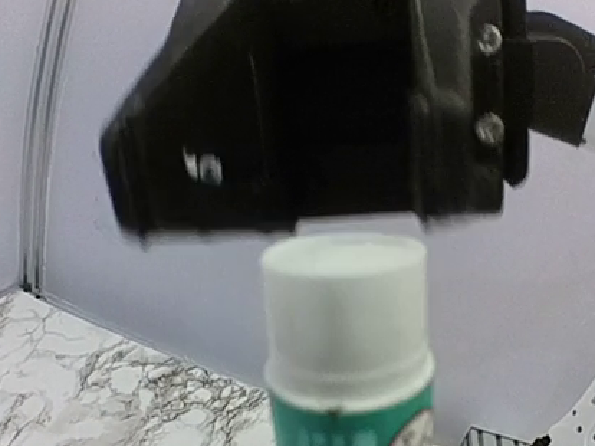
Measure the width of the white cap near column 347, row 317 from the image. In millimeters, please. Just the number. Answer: 15
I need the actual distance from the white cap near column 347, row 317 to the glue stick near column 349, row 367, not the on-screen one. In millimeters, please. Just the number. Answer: 5
